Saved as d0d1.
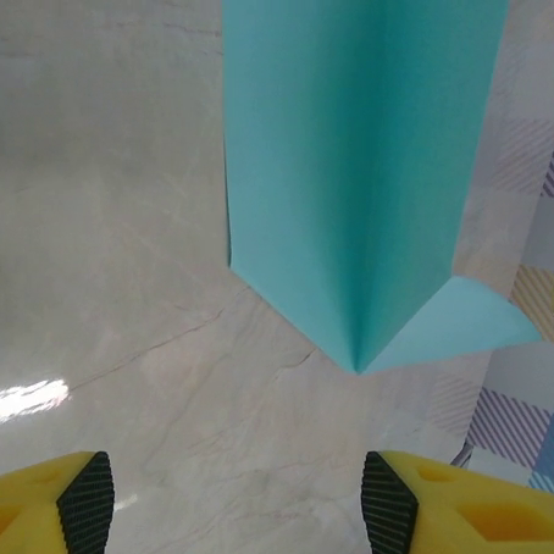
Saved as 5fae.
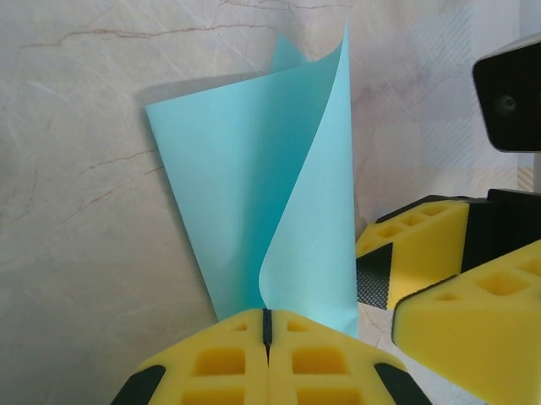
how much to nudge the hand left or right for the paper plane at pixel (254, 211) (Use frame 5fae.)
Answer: left 0.004 meters
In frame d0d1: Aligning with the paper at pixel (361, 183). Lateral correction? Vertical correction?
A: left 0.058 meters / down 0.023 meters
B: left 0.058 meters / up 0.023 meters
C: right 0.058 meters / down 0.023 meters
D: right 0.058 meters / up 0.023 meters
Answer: D: right 0.058 meters / up 0.023 meters
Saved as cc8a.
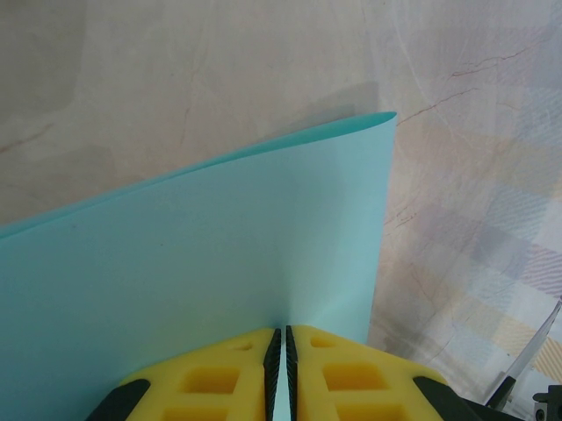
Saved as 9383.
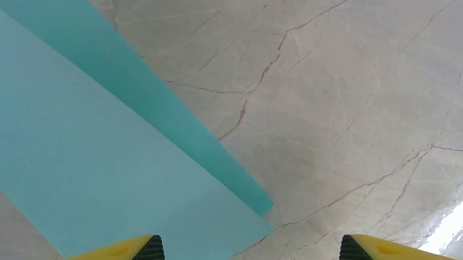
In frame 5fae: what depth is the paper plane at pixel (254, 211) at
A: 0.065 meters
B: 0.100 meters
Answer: B: 0.100 meters
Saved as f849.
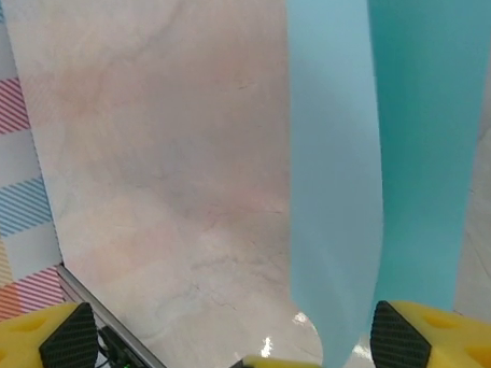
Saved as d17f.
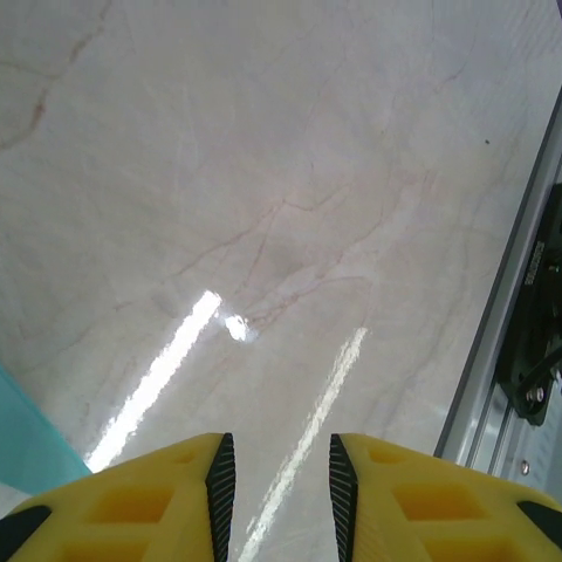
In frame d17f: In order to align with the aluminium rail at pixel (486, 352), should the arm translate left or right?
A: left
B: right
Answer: B: right
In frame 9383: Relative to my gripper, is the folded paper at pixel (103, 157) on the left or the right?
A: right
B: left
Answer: B: left
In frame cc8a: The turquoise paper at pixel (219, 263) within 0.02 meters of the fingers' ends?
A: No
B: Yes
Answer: A: No
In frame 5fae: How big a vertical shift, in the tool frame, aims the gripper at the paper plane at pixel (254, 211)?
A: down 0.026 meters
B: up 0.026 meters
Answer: B: up 0.026 meters
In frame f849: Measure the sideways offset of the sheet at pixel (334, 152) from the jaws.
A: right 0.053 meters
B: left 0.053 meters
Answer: A: right 0.053 meters
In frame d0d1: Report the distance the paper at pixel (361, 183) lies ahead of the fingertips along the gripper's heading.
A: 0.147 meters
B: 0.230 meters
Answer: A: 0.147 meters
